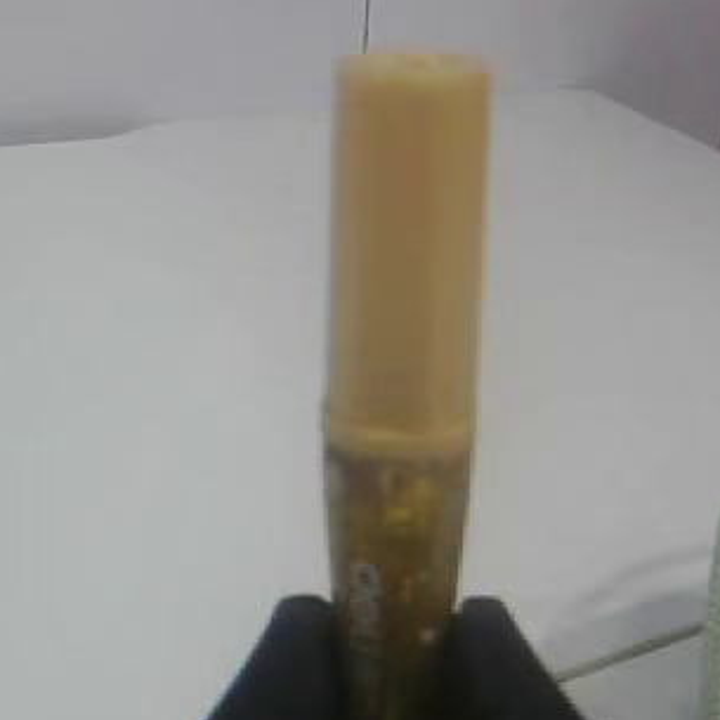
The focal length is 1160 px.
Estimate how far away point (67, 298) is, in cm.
62.0
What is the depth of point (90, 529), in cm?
45.5
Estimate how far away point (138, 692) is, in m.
0.384
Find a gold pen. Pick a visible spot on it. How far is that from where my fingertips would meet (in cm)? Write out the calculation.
Where the fingertips would meet: at (392, 681), depth ~ 12.0 cm
Gold pen: at (411, 112), depth ~ 8.5 cm
Forward = object depth - fingertip depth = 8.5 - 12.0 = -3.5 cm
Right of the fingertips ~ 0.1 cm
Down from the fingertips ~ -5.1 cm
Distance = sqrt(forward**2 + right**2 + down**2) = sqrt((-3.5)**2 + 0.1**2 + (-5.1)**2) = 6.2 cm
